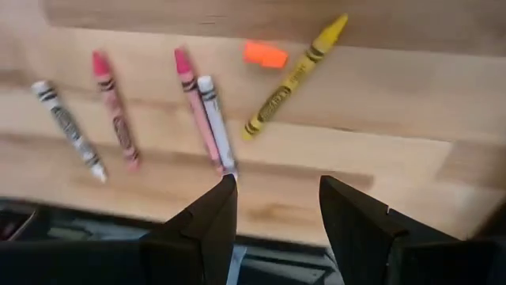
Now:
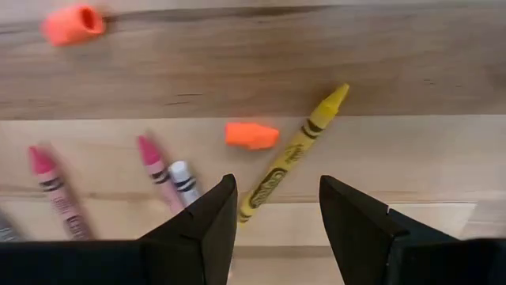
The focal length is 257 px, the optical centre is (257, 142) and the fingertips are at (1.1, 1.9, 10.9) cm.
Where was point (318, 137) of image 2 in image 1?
[319, 61]
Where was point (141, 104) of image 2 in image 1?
[180, 21]
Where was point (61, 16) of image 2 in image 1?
out of view
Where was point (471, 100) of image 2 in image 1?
[457, 41]
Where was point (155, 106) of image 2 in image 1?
[191, 24]
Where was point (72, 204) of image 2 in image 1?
[119, 105]
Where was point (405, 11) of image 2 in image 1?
out of view
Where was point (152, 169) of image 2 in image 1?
[183, 78]
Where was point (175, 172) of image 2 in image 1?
[201, 84]
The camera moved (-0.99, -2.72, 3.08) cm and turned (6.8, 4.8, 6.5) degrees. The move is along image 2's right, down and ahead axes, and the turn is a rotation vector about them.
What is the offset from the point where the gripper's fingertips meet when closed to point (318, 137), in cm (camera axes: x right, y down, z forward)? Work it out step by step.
Same point in image 1: (319, 61)
Lens distortion: small
Corrected for the turn = (319, 61) rotated by (-6.8, -4.8, -6.5) degrees = (288, 89)
Shift in y = 89 − 137 = -48 px
Pixels from centre = 89 − 142 = -53 px
Depth = (focal length × move down − pixels from centre × move ahead) / shift = (257 × (-2.72) − (-53) × 3.08) / (-48) = (-699.04 − (-163.24)) / (-48) = -535.8 / (-48) = 11.2 cm
Right of the camera = (x − centre x) × depth / focal length = (318 − 257) × 11.2 / 257 = 2.7 cm
Down from the camera = (y − centre y) × depth / focal length = (137 − 142) × 11.2 / 257 = -0.2 cm
From the fingertips = (right, down, depth) − fingertips = (2.7, -0.2, 11.2) − (1.1, 1.9, 10.9) = (1.6, -2.1, 0.3) cm
Between the fingers? no
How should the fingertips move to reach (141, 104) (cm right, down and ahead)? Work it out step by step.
Same point in image 1: (180, 21)
Lens distortion: small
Corrected for the turn = (180, 21) rotated by (-6.8, -4.8, -6.5) degrees = (149, 64)
Shift in y = 64 − 104 = -40 px
Pixels from centre = 64 − 142 = -78 px
Depth = (focal length × move down − pixels from centre × move ahead) / shift = (257 × (-2.72) − (-78) × 3.08) / (-40) = (-699.04 − (-240.24)) / (-40) = -458.8 / (-40) = 11.5 cm
Right of the camera = (x − centre x) × depth / focal length = (141 − 257) × 11.5 / 257 = -5.2 cm
Down from the camera = (y − centre y) × depth / focal length = (104 − 142) × 11.5 / 257 = -1.7 cm
From the fingertips = (right, down, depth) − fingertips = (-5.2, -1.7, 11.5) − (1.1, 1.9, 10.9) = (-6.3, -3.6, 0.6) cm
Between the fingers? no
